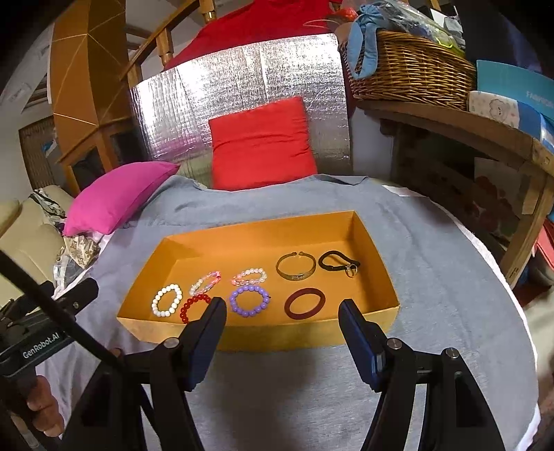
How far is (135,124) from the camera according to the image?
2.501ft

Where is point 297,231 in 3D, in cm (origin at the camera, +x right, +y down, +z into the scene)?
(3.0, -2.2, 36.4)

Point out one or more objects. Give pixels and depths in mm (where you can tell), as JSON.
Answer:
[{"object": "black band", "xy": [338, 263]}, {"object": "gold bangle", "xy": [296, 265]}, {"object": "dark red ring", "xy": [305, 303]}, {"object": "orange tray", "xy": [277, 335], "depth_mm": 208}]

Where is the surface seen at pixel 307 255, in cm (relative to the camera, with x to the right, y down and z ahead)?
(4.5, 1.9, 35.3)

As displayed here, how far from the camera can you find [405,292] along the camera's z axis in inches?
10.26

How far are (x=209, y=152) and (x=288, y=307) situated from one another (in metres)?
0.90

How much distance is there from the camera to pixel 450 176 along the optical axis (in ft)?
1.83

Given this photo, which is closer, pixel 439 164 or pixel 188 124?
pixel 439 164

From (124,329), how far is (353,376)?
371 mm

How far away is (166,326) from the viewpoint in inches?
8.48

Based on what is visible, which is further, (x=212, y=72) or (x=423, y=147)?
(x=423, y=147)

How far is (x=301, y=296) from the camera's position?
0.29 meters

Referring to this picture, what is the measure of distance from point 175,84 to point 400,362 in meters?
1.11

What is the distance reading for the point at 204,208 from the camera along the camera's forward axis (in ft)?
1.90

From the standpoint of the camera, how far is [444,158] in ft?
2.12

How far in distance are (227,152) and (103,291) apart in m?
0.66

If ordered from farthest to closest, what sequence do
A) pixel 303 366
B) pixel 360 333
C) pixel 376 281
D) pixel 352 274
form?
pixel 352 274 > pixel 376 281 > pixel 303 366 > pixel 360 333

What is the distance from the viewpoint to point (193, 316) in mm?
285
